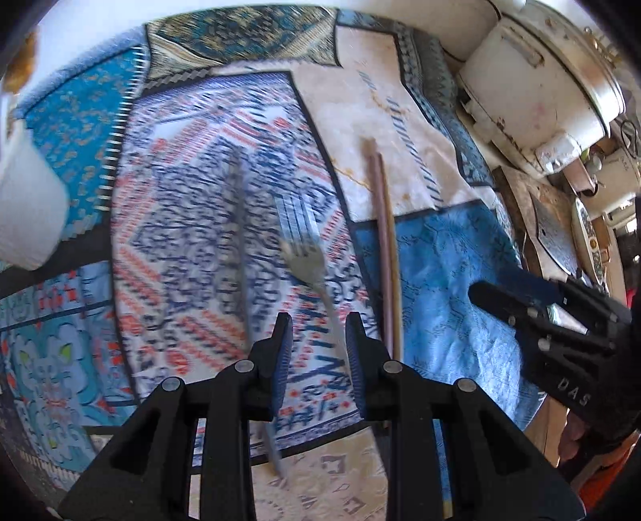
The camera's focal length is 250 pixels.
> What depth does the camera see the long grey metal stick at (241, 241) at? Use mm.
151 millimetres
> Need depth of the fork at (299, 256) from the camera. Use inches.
6.2 inches
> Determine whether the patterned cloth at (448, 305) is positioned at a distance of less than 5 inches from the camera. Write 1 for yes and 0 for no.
0
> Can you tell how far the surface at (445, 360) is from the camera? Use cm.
16.6 centimetres
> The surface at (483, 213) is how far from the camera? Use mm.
208 millimetres
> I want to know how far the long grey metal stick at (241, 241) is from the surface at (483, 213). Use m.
0.226 metres
